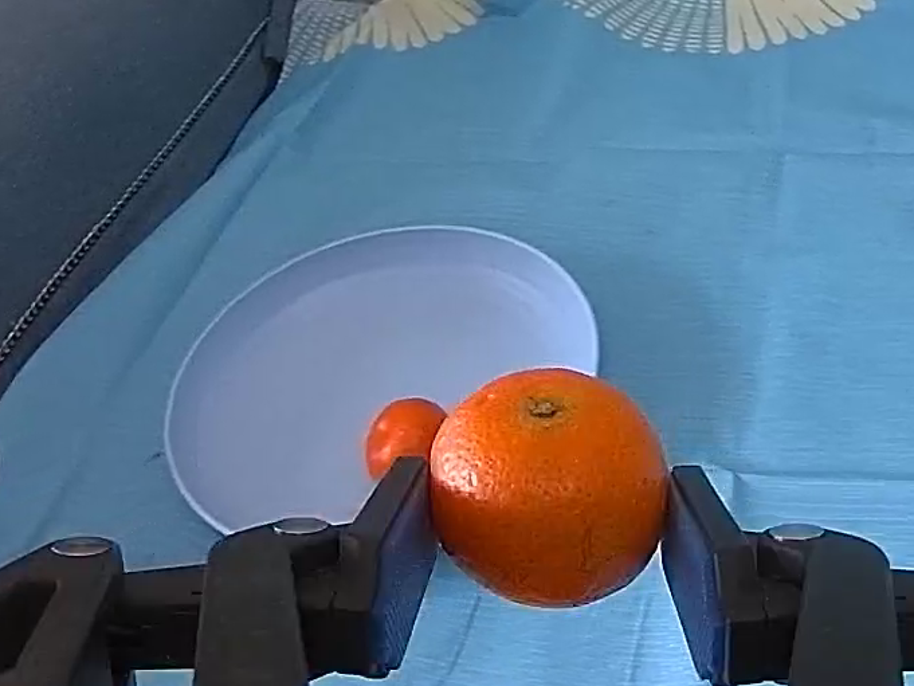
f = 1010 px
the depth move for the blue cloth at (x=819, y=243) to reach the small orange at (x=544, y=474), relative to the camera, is closer
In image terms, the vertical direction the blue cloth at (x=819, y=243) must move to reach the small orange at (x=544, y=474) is down.
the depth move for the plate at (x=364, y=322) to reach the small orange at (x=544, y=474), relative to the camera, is closer
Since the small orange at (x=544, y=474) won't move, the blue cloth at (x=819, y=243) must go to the left in the image to meet it.
